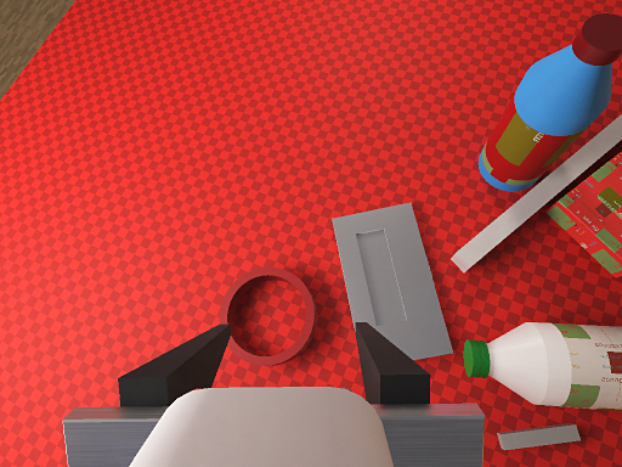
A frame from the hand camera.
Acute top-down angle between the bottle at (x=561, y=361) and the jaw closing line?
Approximately 4°
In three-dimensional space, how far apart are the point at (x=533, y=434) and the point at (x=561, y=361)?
Approximately 8.0 cm
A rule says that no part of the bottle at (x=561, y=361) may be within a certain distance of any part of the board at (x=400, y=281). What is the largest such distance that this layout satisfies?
Approximately 1.1 cm
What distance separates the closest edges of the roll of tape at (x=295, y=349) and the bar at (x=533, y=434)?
Approximately 18.0 cm
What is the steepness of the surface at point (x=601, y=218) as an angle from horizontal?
Approximately 0°
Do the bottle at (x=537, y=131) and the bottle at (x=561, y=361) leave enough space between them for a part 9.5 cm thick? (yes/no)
Yes
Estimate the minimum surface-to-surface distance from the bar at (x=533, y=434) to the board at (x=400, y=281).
Approximately 7.2 cm
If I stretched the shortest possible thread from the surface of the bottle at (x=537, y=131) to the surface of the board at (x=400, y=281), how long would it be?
Approximately 8.2 cm
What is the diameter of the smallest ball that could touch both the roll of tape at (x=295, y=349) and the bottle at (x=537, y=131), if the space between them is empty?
Approximately 21.8 cm
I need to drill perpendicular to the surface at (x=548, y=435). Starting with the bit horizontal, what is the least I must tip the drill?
Approximately 89°
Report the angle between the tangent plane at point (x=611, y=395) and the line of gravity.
Approximately 49°
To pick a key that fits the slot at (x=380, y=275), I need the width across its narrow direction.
Approximately 2.9 cm
